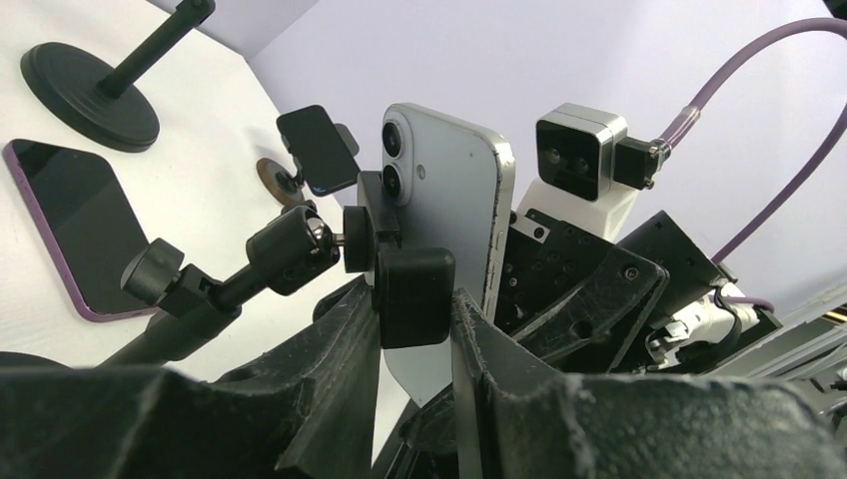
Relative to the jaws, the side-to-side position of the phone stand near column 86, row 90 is 30.4 centimetres left.
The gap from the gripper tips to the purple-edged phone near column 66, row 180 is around 32.0 centimetres.
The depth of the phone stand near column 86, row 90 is 38.1 centimetres.
